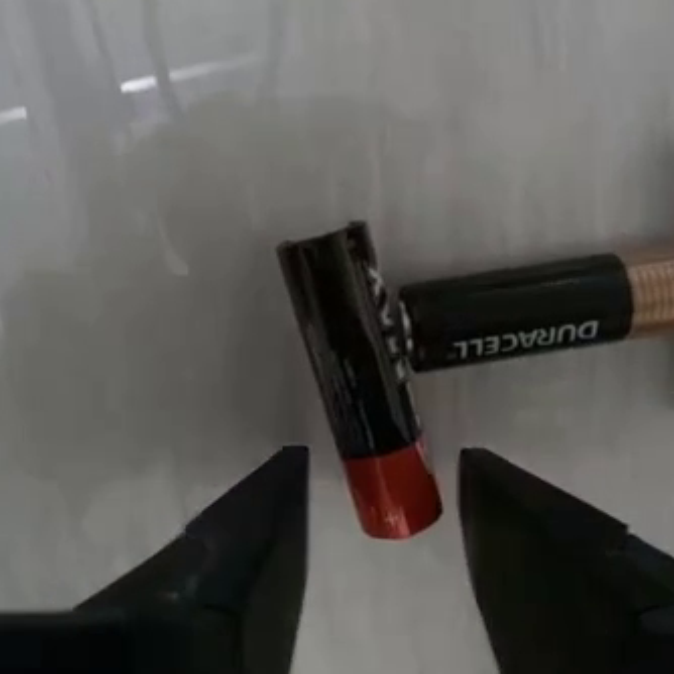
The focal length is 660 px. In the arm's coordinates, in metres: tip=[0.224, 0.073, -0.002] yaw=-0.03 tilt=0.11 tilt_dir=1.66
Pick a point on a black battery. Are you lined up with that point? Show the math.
Black battery: at (354, 354)
Where the gripper would land: (384, 468)
Offset right in the image ≈ -0.006 m
Offset up in the image ≈ 0.022 m
Image right, in the arm's axes = (cos(yaw), sin(yaw)) = (cos(-0.03), sin(-0.03)) = (1.000, -0.030)
Image up, in the arm's axes = (-sin(yaw), cos(yaw)) = (0.030, 1.000)
Move = offset right · image right + offset up · image up = -0.006 · (1.000, -0.030) + 0.022 · (0.030, 1.000) = (-0.005, 0.022) m
New position = tip + move = (0.224, 0.073) + (-0.005, 0.022) = (0.219, 0.095) m
Distance to move = √((-0.005)² + 0.022²) = 0.023 m
Lined up (within 0.02 m)? 0.023 ≥ 0.02, so no
